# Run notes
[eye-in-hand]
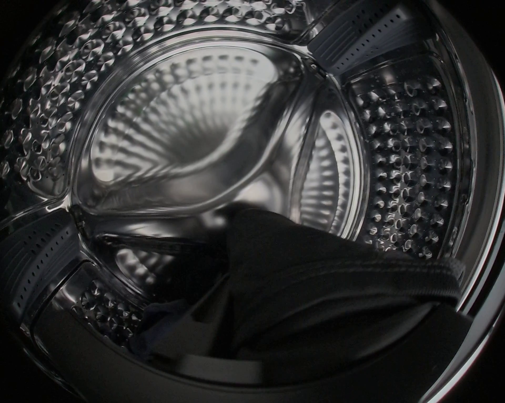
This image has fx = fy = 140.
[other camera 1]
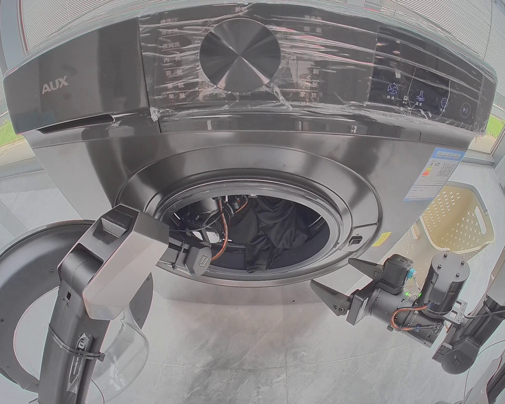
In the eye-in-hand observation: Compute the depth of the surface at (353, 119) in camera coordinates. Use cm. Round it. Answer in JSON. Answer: {"value_cm": 19}
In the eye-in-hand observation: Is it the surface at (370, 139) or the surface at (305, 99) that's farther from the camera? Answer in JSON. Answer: {"value": "surface at (370, 139)"}
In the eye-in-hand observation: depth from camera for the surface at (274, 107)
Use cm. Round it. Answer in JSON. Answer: {"value_cm": 14}
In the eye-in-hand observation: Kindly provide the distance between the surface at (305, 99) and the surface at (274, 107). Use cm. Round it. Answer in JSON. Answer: {"value_cm": 5}
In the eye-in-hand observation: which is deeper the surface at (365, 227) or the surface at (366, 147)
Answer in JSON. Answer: {"value": "surface at (365, 227)"}
